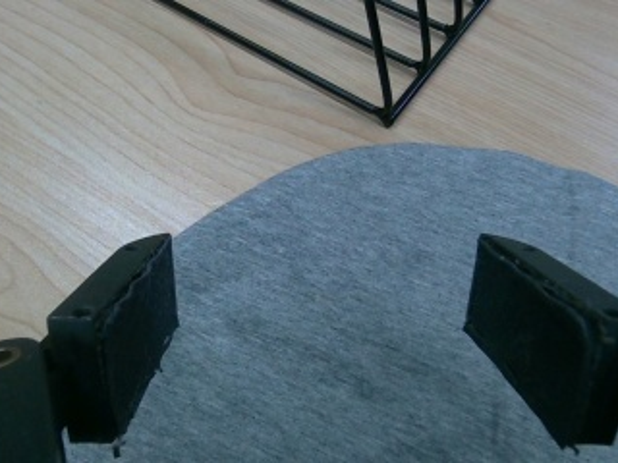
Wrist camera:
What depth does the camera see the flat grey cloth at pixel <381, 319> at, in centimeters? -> 13.1
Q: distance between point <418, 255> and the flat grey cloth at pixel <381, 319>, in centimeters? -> 2.6
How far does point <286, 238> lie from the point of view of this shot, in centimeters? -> 13.8
